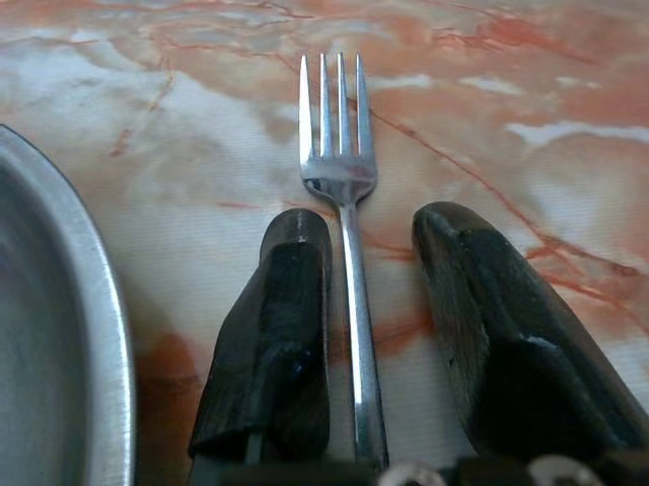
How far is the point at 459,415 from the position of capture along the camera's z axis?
78 mm

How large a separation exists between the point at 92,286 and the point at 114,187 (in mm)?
64

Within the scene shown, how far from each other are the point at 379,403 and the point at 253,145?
90 millimetres

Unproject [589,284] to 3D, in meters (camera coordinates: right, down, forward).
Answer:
(0.072, 0.012, 0.109)

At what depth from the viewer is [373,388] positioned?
87 millimetres

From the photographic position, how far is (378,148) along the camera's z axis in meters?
0.14

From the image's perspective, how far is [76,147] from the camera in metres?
0.13

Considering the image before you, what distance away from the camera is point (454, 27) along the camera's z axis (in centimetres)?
18.7

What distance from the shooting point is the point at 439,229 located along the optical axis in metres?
0.09

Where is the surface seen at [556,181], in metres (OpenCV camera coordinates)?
(0.075, -0.019, 0.132)

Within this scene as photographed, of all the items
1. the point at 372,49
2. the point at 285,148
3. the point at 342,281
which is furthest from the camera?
the point at 372,49

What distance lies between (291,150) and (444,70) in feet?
0.26

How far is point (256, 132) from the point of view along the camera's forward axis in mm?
139

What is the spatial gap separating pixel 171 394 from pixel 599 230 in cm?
12.4

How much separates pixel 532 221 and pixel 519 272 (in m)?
0.06

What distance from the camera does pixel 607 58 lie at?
0.586 ft

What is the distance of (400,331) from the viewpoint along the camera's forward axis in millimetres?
94

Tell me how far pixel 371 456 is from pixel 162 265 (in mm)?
68

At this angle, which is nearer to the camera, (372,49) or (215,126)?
(215,126)

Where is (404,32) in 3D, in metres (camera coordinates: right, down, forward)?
(0.036, -0.093, 0.183)

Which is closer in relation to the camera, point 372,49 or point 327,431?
point 327,431

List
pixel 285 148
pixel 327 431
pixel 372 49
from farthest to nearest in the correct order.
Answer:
pixel 372 49 → pixel 285 148 → pixel 327 431

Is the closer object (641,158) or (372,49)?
(641,158)
